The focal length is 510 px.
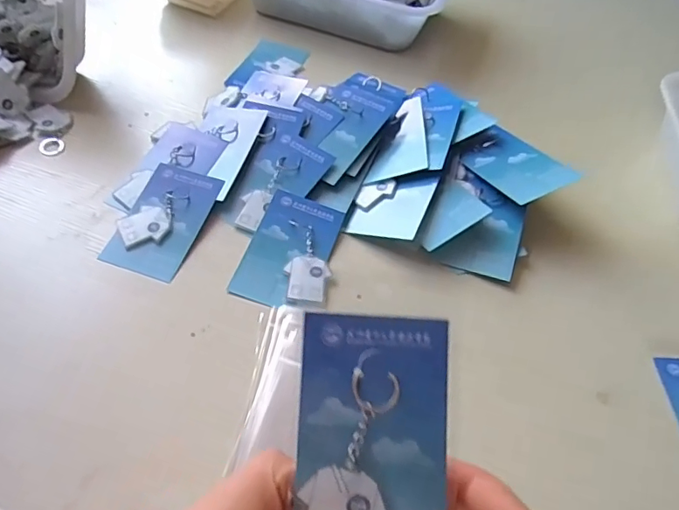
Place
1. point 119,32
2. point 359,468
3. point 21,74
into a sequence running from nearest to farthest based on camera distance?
1. point 359,468
2. point 21,74
3. point 119,32

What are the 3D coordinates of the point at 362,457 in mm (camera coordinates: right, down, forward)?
(11, 106, 267)

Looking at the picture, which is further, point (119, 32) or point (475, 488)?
point (119, 32)

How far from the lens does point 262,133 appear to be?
0.589m

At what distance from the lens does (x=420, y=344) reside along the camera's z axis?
0.280 meters

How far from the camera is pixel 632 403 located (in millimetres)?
464

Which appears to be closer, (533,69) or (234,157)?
(234,157)

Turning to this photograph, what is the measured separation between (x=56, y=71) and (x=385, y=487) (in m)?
0.637

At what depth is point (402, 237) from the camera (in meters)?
0.529

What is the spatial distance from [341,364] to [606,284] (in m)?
0.387

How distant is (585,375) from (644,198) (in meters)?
0.287

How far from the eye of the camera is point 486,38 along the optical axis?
87.6 centimetres

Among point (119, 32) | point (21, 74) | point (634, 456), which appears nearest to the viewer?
point (634, 456)

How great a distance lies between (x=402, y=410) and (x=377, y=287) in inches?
9.21

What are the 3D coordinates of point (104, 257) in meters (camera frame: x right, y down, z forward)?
(-0.235, 0.003, 0.487)

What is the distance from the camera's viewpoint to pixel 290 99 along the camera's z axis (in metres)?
0.631

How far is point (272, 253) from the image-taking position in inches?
19.98

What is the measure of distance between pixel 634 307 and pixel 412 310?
0.228 meters

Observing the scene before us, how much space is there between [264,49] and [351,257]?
1.403 ft

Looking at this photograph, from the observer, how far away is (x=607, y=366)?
48.6 centimetres

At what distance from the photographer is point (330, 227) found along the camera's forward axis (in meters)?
0.536

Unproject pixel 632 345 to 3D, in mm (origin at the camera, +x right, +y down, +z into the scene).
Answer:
(273, 85, 506)

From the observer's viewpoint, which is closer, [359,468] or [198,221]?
[359,468]
